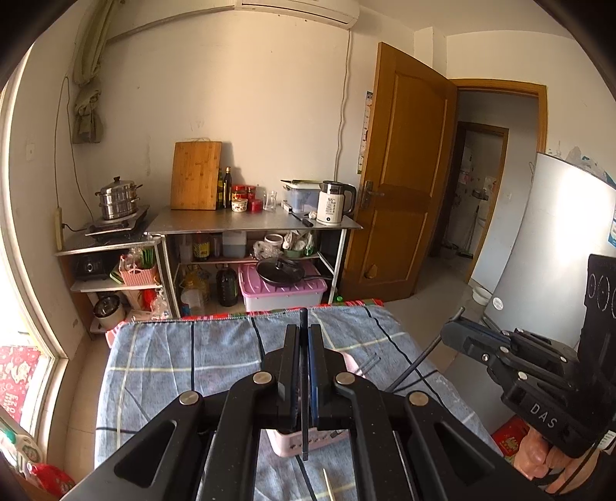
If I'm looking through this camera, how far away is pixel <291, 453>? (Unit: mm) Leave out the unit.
308
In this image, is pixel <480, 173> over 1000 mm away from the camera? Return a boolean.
true
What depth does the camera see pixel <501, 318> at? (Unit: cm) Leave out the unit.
74.7
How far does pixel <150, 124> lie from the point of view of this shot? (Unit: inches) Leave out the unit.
41.3
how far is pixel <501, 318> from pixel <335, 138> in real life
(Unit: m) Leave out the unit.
1.512
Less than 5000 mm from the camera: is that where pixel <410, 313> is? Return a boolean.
true
